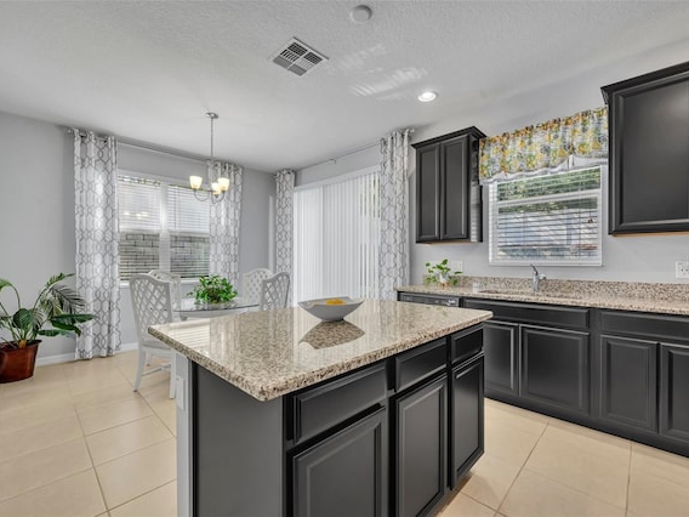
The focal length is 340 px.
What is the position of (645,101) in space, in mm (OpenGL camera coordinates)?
(2075, 1083, -2390)

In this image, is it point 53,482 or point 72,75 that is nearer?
point 53,482

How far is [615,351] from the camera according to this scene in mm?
2324

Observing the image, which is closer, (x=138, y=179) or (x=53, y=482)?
(x=53, y=482)

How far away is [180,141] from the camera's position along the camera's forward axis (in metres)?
4.43

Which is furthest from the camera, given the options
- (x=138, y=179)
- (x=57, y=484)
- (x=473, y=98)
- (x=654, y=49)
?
(x=138, y=179)

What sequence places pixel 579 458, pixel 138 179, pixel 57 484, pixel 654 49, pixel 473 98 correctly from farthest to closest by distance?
1. pixel 138 179
2. pixel 473 98
3. pixel 654 49
4. pixel 579 458
5. pixel 57 484

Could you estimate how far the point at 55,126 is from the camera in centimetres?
391

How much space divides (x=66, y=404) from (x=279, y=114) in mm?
3356

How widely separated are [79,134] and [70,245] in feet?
4.40

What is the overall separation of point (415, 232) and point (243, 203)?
3.15 meters

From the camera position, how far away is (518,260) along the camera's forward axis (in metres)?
3.29

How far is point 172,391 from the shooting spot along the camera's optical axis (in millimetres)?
2914

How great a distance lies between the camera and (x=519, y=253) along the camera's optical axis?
10.8ft

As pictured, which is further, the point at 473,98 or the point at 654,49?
the point at 473,98

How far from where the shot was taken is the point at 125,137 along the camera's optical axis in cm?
428

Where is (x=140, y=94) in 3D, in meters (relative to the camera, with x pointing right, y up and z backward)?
(-1.94, 1.56, -3.16)

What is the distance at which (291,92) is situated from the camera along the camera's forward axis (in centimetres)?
317

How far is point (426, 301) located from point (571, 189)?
1.60 m

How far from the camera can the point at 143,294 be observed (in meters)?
3.07

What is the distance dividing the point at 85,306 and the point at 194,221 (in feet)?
6.14

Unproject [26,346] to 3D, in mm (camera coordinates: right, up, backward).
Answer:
(-3219, -889, -3331)

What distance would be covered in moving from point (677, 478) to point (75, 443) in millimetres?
3671
